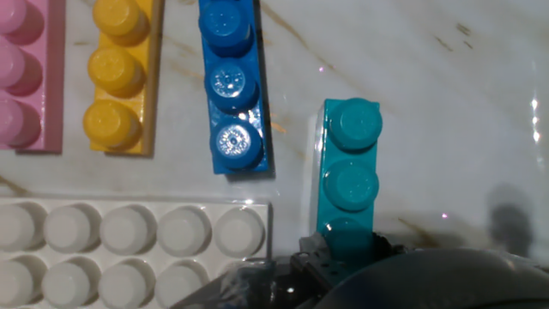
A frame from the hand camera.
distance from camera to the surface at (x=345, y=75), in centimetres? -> 25.9cm
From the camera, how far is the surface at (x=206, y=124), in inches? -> 10.2in
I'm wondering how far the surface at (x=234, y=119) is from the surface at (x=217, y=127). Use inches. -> 0.4in
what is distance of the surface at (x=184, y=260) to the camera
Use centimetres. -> 22.8cm
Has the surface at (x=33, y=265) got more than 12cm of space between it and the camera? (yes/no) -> Yes
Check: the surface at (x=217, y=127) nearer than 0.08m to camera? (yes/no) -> No
